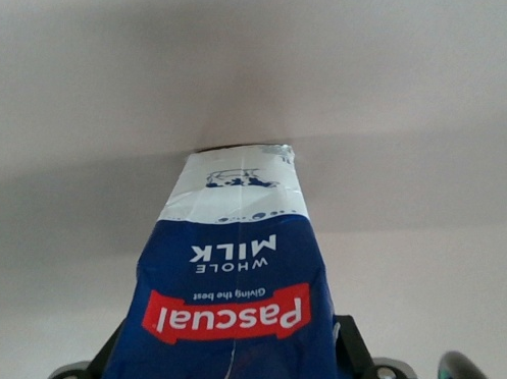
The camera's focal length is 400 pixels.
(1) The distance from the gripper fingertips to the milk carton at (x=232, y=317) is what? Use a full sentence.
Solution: The gap between the jaw tips and the milk carton at (x=232, y=317) is about 1.9 in.
